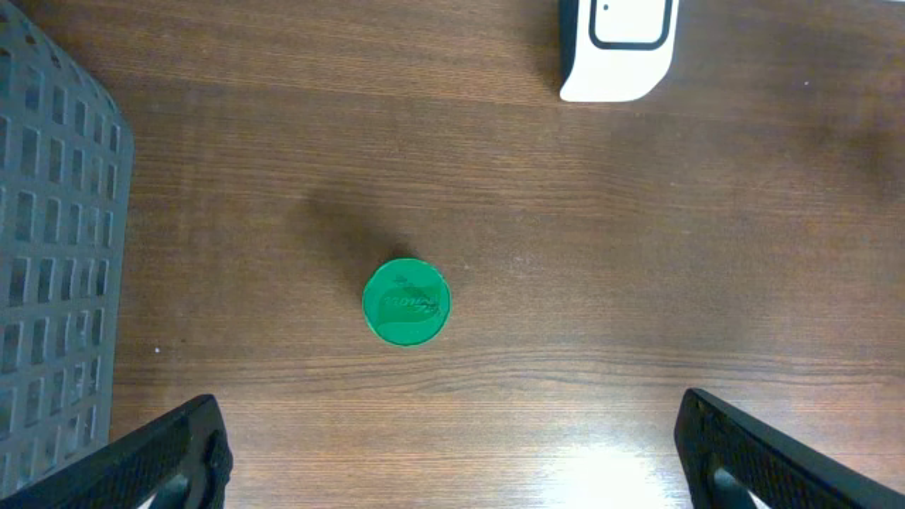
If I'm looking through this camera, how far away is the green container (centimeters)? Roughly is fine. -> 34 cm.
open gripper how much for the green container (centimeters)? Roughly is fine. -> 6 cm.
